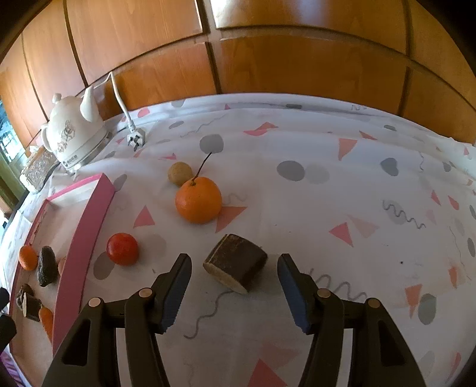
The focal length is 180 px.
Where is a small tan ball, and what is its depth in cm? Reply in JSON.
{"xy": [180, 173], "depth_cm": 18.1}
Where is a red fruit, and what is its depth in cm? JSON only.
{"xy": [122, 248], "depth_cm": 12.7}
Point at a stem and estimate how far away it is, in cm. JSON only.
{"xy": [200, 168], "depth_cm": 20.3}
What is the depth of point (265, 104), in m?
0.29
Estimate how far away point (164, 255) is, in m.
0.14
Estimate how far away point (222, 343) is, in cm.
9.5
